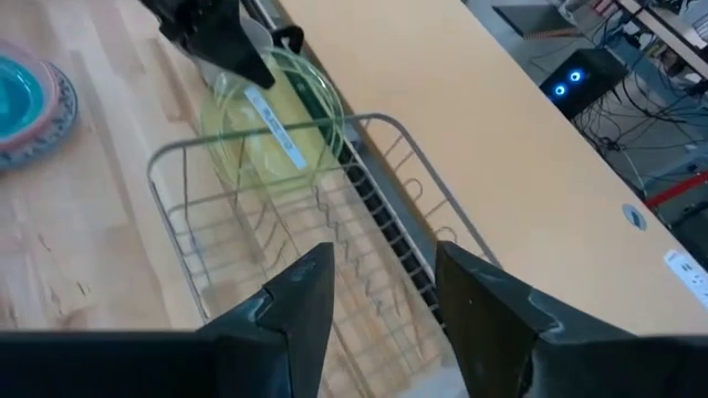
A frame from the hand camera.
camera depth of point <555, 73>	2.454 m.
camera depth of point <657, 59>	2.423 m.
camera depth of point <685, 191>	2.658 m.
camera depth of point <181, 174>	0.487 m.
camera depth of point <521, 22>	3.386 m.
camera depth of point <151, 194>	0.455 m.
